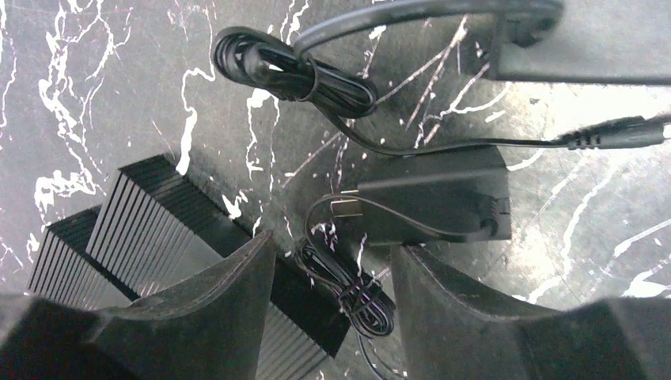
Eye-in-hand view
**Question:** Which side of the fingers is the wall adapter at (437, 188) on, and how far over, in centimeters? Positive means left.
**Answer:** -3.8

